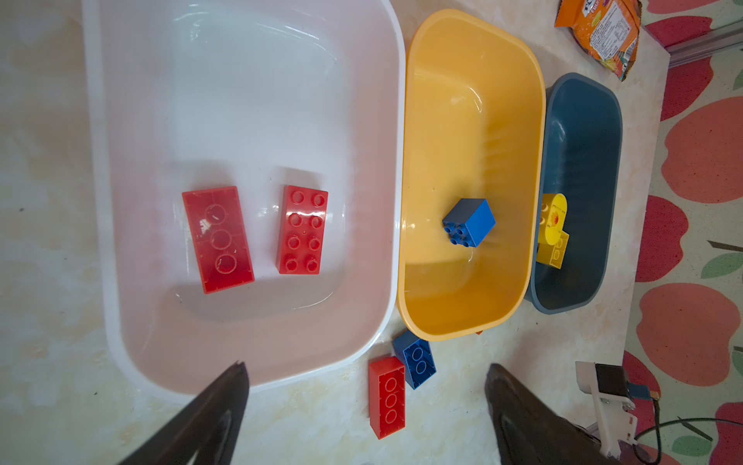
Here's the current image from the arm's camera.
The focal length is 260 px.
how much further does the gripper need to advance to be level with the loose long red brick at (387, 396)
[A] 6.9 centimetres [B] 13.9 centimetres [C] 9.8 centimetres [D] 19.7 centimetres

C

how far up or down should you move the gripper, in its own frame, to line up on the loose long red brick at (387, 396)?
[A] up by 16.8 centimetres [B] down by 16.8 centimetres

B

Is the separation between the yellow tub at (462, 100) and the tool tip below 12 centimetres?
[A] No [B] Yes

A

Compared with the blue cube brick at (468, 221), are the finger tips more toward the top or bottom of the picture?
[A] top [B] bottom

B

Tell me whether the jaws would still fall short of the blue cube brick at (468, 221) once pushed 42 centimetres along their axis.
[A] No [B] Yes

A

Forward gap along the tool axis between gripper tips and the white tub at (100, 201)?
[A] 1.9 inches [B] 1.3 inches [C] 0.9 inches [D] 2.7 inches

A

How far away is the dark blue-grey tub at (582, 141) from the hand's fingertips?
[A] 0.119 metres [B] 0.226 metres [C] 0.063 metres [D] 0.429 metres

D

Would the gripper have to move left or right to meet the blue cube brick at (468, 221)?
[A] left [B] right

B

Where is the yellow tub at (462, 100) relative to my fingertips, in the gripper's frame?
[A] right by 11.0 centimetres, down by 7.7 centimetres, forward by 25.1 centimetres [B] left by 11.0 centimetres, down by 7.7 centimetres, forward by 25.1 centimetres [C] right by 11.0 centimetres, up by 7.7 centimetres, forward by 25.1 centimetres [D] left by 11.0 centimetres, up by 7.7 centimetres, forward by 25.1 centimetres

C

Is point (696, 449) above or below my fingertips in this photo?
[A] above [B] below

B

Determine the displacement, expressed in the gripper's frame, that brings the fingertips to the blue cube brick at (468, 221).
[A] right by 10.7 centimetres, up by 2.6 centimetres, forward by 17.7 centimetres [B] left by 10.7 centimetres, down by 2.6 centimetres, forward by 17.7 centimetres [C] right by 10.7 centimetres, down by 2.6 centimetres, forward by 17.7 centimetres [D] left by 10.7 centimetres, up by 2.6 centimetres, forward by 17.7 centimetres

C

